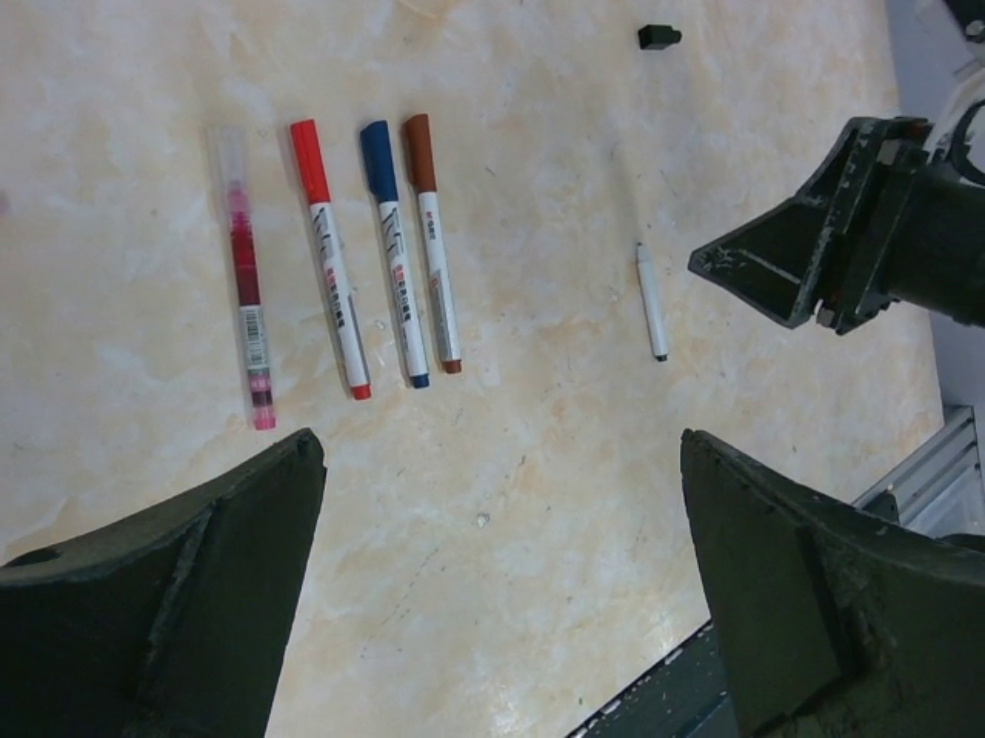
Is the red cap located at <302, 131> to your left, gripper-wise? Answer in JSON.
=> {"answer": true}
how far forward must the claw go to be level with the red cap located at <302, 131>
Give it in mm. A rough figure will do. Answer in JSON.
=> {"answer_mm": 190}
